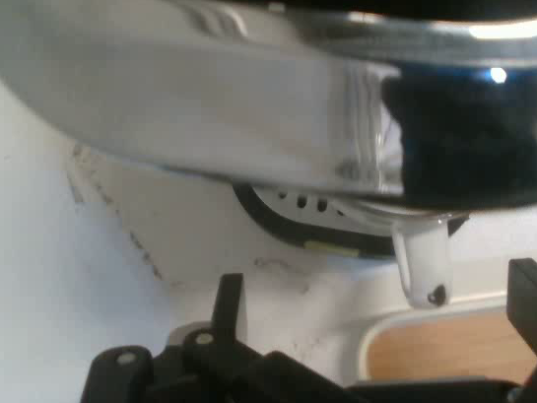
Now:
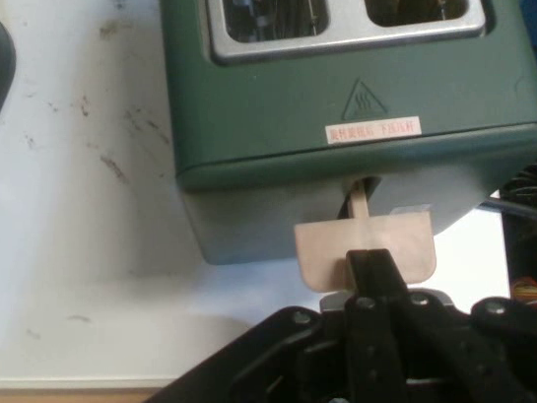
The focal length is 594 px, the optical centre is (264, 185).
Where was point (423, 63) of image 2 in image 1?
out of view
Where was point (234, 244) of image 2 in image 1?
out of view
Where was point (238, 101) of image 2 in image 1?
out of view
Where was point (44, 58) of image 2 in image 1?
out of view
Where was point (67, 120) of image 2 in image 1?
out of view
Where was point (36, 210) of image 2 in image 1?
out of view
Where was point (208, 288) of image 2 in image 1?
out of view
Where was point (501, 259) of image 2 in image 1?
out of view
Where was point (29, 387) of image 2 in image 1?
out of view
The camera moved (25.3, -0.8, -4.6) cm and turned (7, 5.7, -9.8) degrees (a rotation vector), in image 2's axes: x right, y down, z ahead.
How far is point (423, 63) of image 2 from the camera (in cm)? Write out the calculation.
Same point in image 1: out of view, so can't triangulate
Depth by eye ≈ 19.5 cm
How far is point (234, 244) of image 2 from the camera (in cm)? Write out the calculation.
Same point in image 1: out of view, so can't triangulate
Depth by eye ≈ 27.3 cm
